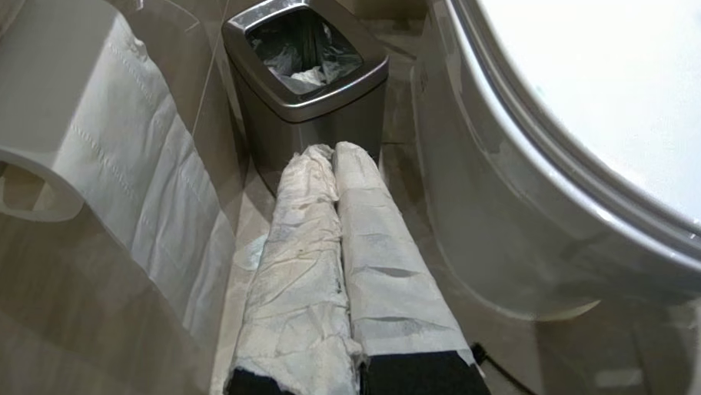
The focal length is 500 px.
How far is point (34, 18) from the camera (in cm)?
24.4
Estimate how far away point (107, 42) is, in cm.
24.7
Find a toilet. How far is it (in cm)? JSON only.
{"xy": [593, 72], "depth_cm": 39.4}
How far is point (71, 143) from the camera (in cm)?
22.5
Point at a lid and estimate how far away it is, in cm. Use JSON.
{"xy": [297, 107], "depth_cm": 64.0}
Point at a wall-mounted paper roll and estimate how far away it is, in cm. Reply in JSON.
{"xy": [68, 112], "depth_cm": 22.7}
